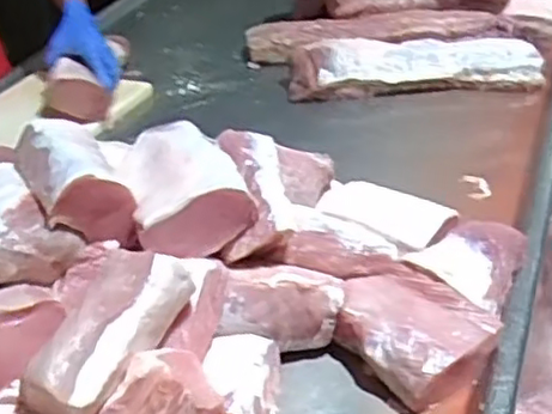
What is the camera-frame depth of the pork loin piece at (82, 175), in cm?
84.8
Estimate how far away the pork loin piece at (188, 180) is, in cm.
85.1
